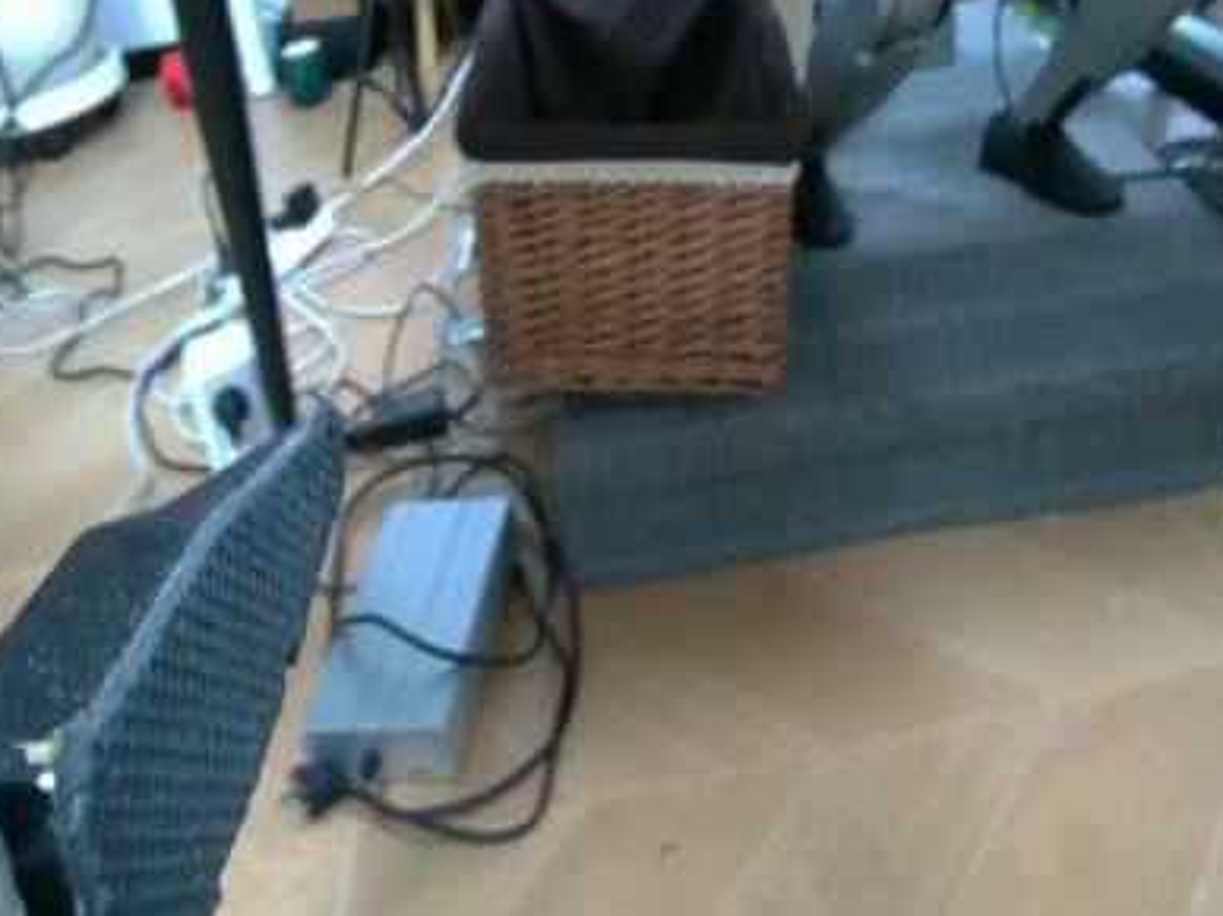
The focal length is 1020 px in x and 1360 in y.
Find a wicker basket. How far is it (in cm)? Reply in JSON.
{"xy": [627, 74], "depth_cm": 127.8}
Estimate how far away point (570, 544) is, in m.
1.014
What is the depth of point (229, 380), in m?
1.107
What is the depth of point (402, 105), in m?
2.070
